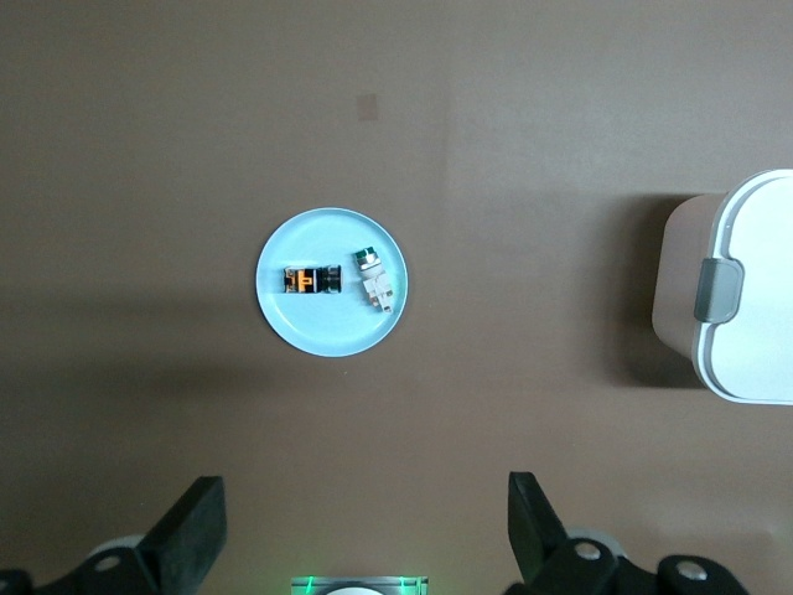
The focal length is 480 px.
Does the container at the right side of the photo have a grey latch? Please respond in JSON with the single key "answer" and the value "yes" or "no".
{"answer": "yes"}

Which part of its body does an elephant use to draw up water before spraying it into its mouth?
Its trunk

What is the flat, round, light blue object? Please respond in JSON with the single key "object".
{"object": "plate"}

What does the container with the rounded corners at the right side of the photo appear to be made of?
Plastic

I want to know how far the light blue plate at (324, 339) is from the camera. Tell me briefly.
Approximately 61.3 cm.

